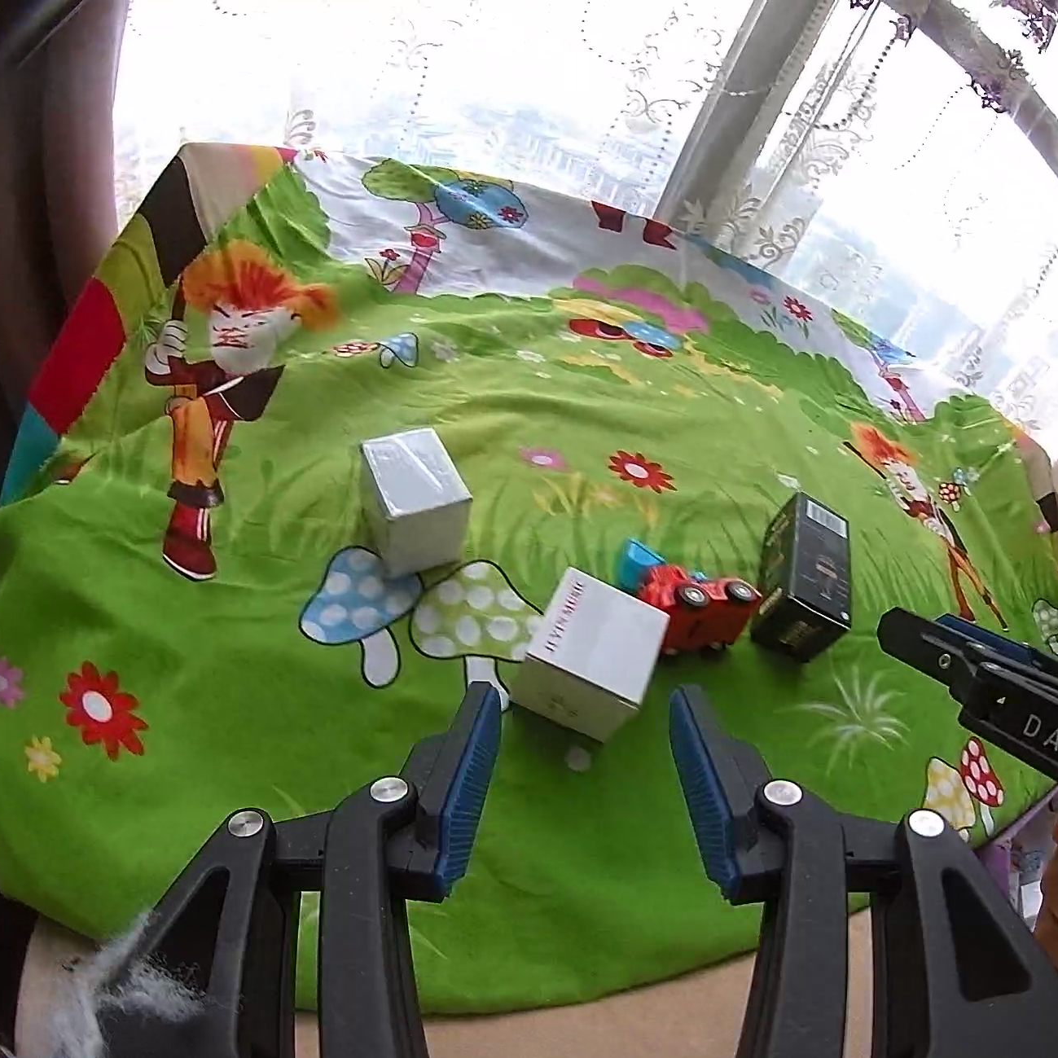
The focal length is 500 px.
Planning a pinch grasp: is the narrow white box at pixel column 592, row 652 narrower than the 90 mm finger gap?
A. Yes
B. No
A.
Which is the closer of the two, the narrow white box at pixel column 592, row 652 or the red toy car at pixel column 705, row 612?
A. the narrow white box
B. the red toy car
A.
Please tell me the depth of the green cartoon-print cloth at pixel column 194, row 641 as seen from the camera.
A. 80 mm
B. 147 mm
B.
